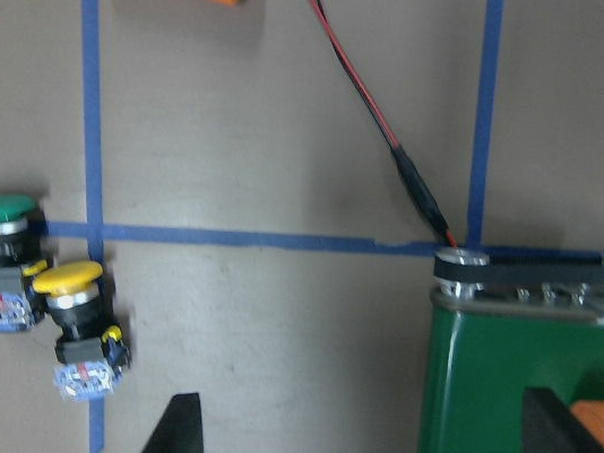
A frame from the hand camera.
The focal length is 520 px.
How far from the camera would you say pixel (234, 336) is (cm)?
Looks like 34.5 cm.
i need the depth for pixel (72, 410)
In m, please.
0.357 m.
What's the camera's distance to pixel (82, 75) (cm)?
Pixel (82, 75) sits about 31.9 cm away.
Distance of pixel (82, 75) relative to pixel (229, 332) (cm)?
Straight line: 18.4 cm.
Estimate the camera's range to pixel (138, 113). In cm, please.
Close to 32.2 cm.
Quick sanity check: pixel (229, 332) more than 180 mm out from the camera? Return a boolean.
true
